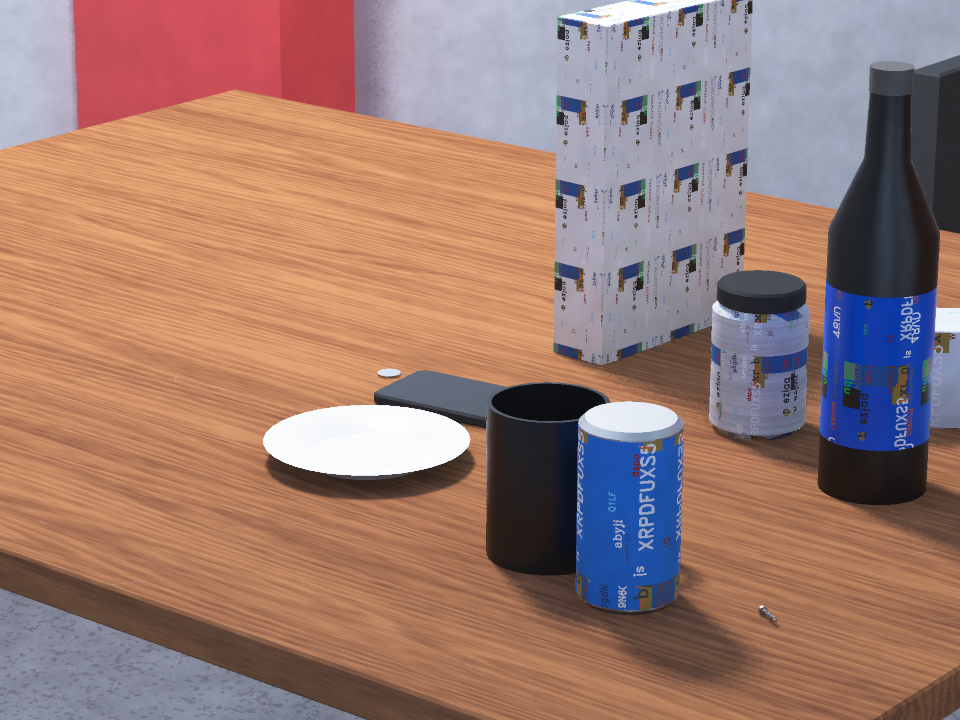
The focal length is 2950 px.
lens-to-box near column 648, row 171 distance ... 2.3 meters
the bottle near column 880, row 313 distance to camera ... 2.0 meters
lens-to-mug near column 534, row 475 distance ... 1.9 meters
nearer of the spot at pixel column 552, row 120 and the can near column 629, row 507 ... The can near column 629, row 507
